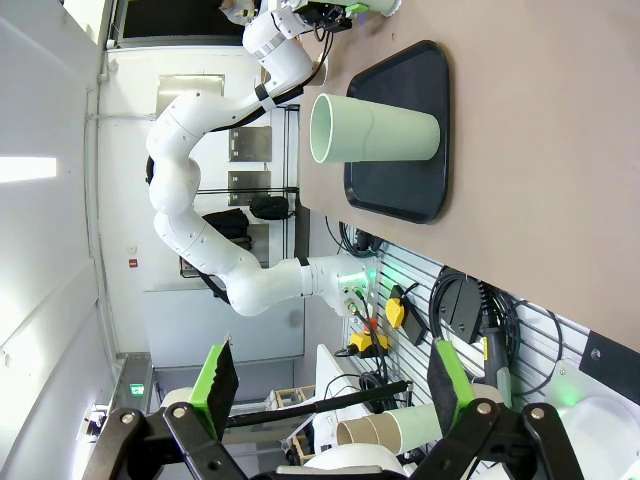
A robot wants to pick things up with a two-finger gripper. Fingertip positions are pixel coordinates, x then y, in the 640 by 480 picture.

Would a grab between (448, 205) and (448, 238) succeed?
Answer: No

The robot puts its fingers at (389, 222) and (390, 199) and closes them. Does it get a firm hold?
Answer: No

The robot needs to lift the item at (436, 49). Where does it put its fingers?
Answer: [[429, 65], [442, 27]]

